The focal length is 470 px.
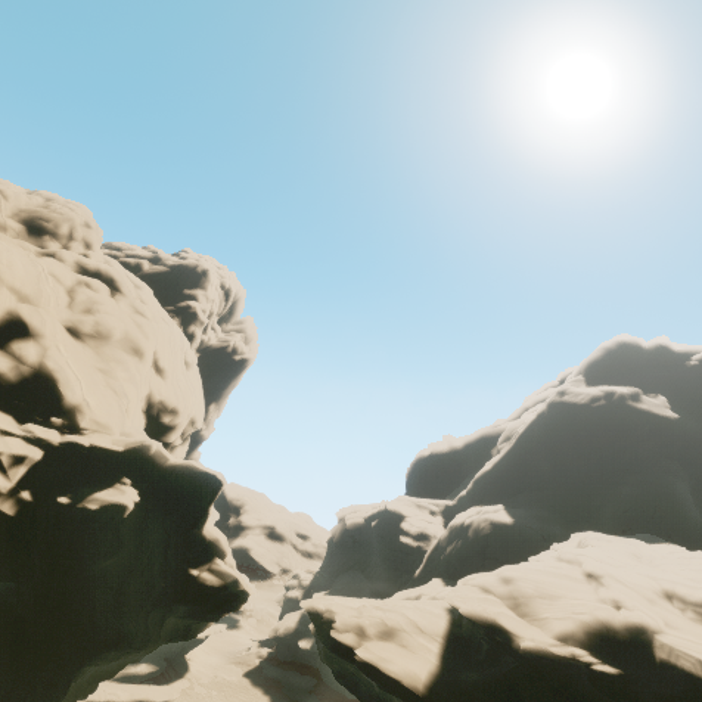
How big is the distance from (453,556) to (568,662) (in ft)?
97.3

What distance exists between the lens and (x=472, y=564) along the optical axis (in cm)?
4977

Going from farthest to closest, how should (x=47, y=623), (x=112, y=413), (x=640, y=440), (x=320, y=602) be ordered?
(x=640, y=440) > (x=320, y=602) > (x=112, y=413) > (x=47, y=623)

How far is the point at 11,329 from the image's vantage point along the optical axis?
914 inches

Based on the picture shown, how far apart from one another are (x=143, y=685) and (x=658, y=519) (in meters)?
51.2

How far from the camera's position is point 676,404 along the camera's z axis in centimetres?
6117

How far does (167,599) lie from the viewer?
63.0 feet

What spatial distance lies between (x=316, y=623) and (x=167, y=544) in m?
13.5

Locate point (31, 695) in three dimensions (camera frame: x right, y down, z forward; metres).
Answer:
(-10.97, 11.63, 16.93)

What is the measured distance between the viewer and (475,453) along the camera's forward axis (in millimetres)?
81524

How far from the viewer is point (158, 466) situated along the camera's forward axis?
817 inches

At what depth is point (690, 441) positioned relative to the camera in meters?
56.3

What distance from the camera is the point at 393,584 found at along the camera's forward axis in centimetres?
6110

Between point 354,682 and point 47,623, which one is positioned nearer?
point 47,623

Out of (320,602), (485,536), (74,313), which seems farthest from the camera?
(485,536)

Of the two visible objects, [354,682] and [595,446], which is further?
[595,446]

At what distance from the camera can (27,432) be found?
19.0 meters

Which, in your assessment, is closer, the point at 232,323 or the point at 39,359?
the point at 39,359

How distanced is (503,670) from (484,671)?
3.07 feet

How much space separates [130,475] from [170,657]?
41033 mm

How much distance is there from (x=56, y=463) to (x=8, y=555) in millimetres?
3705

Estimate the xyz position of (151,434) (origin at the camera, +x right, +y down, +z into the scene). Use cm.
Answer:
(-1282, 514, 3019)

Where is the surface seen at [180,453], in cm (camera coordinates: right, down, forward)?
(-1233, 715, 3424)
